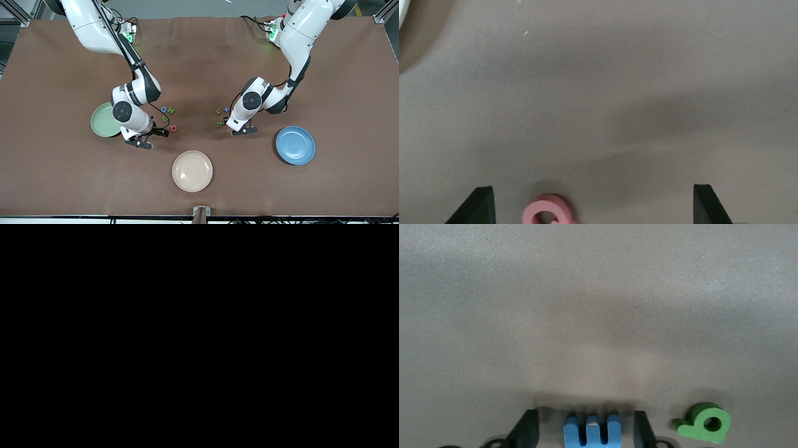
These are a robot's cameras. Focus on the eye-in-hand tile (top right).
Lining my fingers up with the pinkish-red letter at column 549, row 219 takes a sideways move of 3.6 centimeters left.
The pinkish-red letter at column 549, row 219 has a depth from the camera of 23.9 centimeters.
